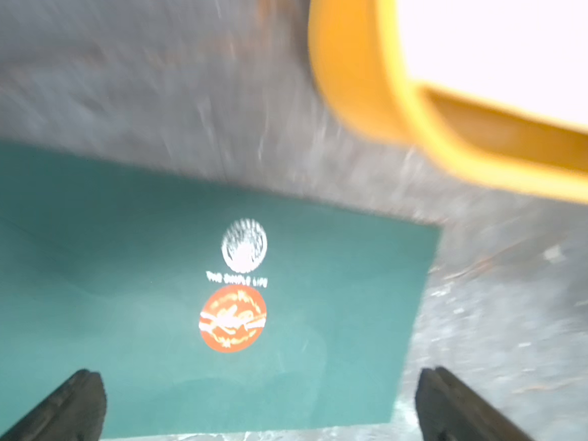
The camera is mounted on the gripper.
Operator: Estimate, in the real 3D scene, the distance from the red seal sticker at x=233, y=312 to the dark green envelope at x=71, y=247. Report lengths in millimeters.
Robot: The red seal sticker at x=233, y=312 and the dark green envelope at x=71, y=247 are 72 millimeters apart.
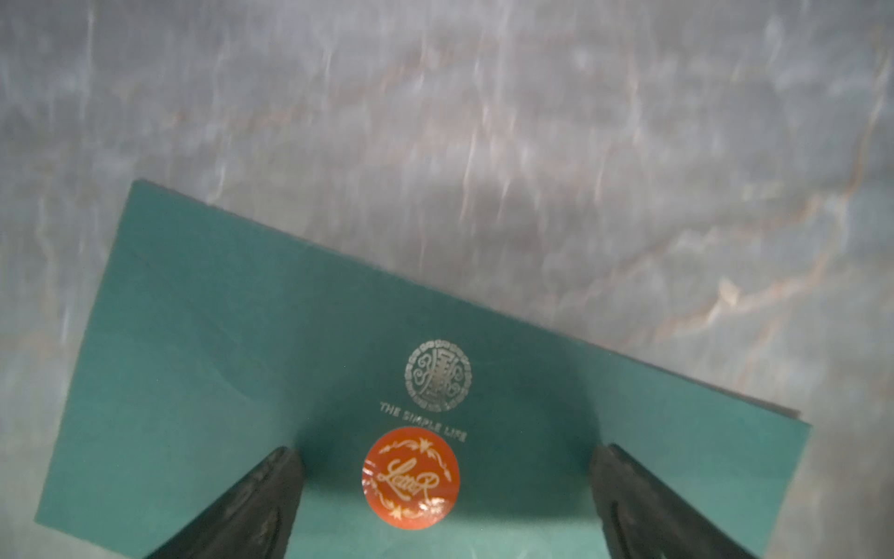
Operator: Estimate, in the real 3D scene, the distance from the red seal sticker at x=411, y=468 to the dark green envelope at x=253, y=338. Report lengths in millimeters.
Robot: The red seal sticker at x=411, y=468 and the dark green envelope at x=253, y=338 are 60 millimeters apart.
